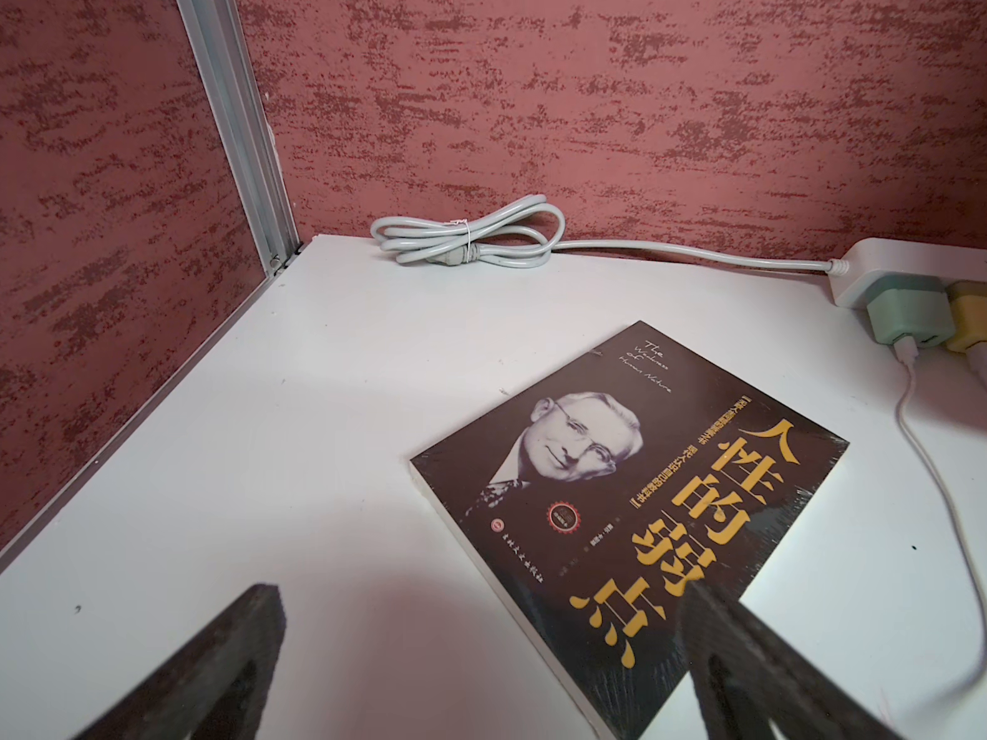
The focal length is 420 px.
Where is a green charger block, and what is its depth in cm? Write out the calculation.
Location: (908, 299)
Edge pixels: (906, 275), (913, 336)
Size in the image = √((913 - 906)² + (336 - 275)²) = 61 px
Physical size ≈ 4.9 cm
Depth = focal length × physical size / size in the image = 420 × 4.9 / 61 = 33.7 cm
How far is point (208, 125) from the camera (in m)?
0.379
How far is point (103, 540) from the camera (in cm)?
21.0
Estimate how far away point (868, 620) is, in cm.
18.8
